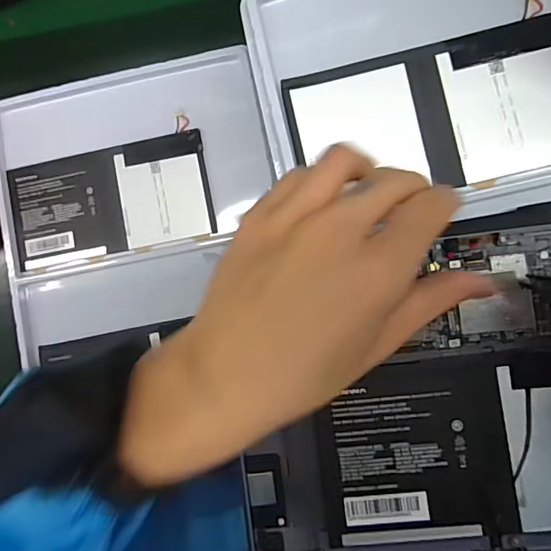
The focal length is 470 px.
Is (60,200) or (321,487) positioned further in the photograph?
(60,200)

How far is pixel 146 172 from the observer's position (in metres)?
0.399

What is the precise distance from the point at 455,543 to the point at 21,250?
1.242 feet

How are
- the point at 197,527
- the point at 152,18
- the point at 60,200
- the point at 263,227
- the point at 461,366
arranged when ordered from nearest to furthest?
the point at 263,227
the point at 461,366
the point at 197,527
the point at 60,200
the point at 152,18

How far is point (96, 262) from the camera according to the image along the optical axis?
0.406 m

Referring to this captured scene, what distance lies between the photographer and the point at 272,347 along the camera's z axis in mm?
194

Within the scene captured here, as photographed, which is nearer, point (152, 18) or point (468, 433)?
point (468, 433)

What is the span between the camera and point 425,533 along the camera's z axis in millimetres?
284

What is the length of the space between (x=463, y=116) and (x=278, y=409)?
20.5cm

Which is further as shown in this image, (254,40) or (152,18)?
(152,18)

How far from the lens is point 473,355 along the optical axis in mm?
268

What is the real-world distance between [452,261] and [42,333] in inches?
13.41

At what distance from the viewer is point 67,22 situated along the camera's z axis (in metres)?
0.422

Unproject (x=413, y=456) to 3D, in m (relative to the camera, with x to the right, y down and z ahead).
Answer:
(0.073, 0.093, 0.274)

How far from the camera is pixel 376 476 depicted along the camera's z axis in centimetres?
27.7

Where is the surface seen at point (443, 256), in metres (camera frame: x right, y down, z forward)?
(0.091, -0.012, 0.261)

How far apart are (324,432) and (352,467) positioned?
0.023m

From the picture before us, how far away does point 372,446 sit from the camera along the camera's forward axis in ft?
0.902

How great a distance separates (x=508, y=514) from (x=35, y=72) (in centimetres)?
53.8

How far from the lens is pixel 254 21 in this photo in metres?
0.278

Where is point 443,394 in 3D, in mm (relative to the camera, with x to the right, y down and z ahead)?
(90, 61, 270)

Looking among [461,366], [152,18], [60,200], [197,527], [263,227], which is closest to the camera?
[263,227]

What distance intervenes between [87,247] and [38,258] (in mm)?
45
